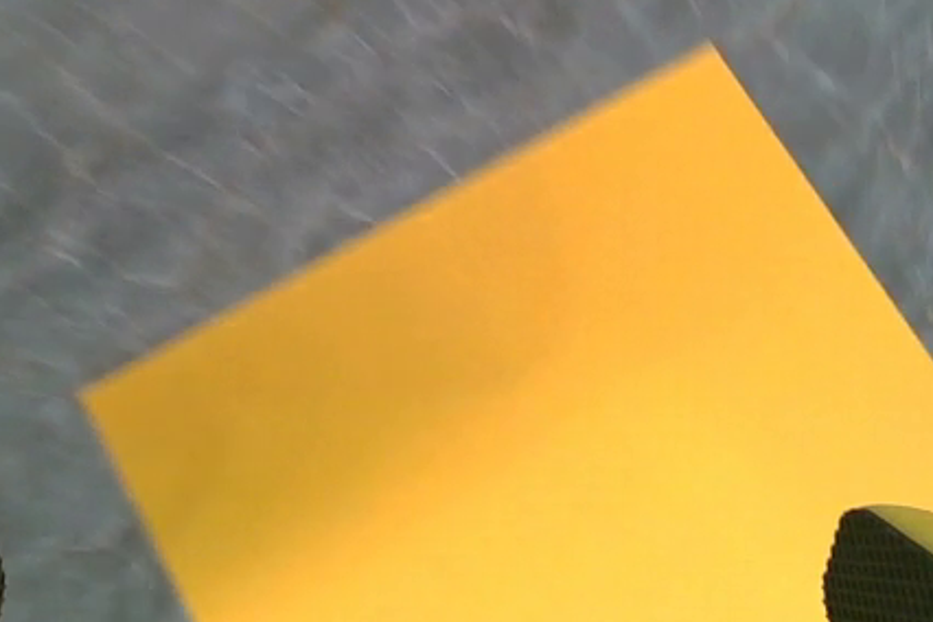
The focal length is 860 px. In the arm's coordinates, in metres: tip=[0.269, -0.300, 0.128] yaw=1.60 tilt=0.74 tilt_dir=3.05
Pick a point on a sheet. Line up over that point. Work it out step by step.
Sheet: at (588, 441)
Spot straight below the gripper: (364, 504)
Gap right in the image ≈ 0.054 m
Gap up in the image ≈ 0.014 m
Image right, in the arm's axes = (cos(yaw), sin(yaw)) = (cos(1.60), sin(1.60)) = (-0.029, 1.000)
Image up, in the arm's axes = (-sin(yaw), cos(yaw)) = (-1.000, -0.029)
Move = gap right × image right + gap up × image up = 0.054 × (-0.029, 1.000) + 0.014 × (-1.000, -0.029) = (-0.016, 0.054) m
Target = tip + move = (0.269, -0.300) + (-0.016, 0.054) = (0.253, -0.246) m
Distance to move = √((-0.016)² + 0.054²) = 0.056 m
Lined up before the move (within 0.02 m)? 0.056 ≥ 0.02, so no
